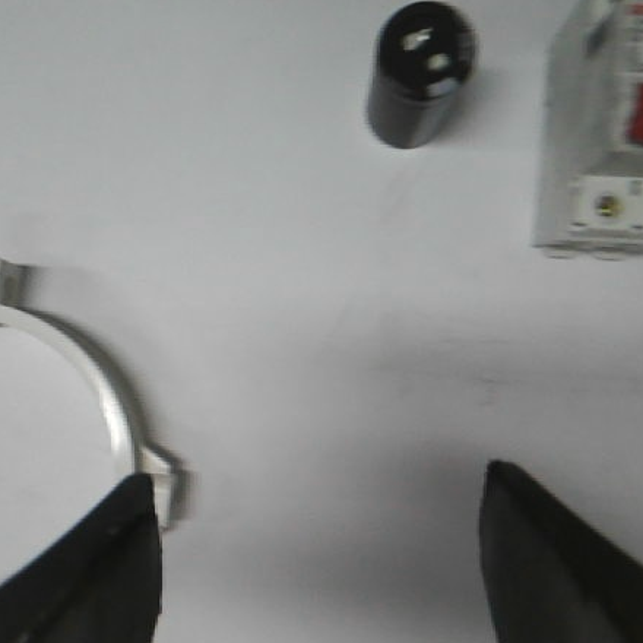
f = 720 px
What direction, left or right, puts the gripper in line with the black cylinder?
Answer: right
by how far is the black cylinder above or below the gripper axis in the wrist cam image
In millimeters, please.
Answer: up by 73 millimetres
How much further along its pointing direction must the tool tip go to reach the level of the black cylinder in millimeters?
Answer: 127 millimetres
